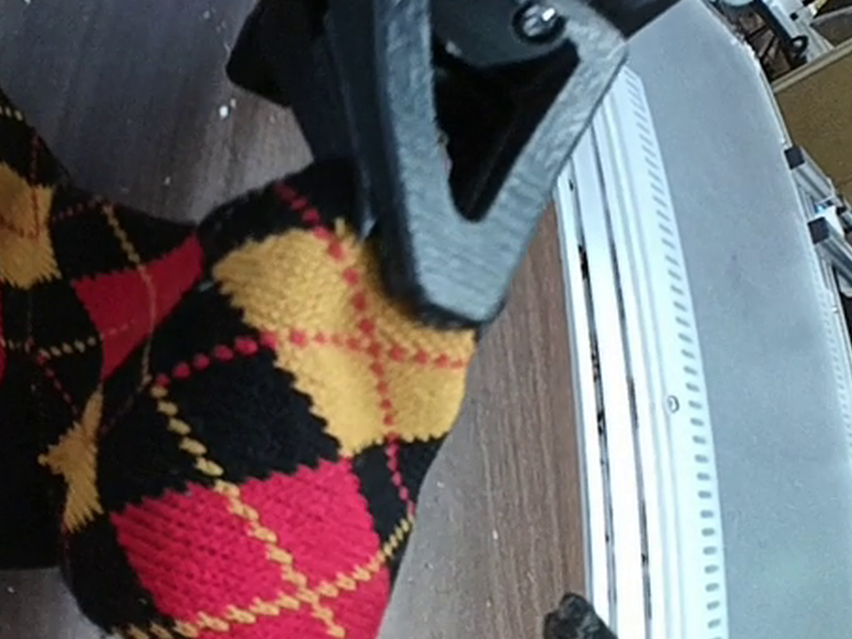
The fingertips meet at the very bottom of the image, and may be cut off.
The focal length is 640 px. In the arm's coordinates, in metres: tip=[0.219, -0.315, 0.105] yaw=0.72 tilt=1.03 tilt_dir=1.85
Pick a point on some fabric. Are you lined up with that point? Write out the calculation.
Fabric: pixel (195, 417)
Spot straight below the gripper: (228, 598)
Gap right in the image ≈ -0.043 m
Gap up in the image ≈ 0.025 m
Image right, in the arm's axes = (cos(yaw), sin(yaw)) = (cos(0.72), sin(0.72)) = (0.752, 0.659)
Image up, in the arm's axes = (-sin(yaw), cos(yaw)) = (-0.659, 0.752)
Move = gap right · image right + gap up · image up = -0.043 · (0.752, 0.659) + 0.025 · (-0.659, 0.752) = (-0.049, -0.010) m
Goal = tip + move = (0.219, -0.315) + (-0.049, -0.010) = (0.170, -0.325) m
Distance to move = √((-0.049)² + (-0.010)²) = 0.050 m
Lined up (within 0.02 m)? 0.050 ≥ 0.02, so no
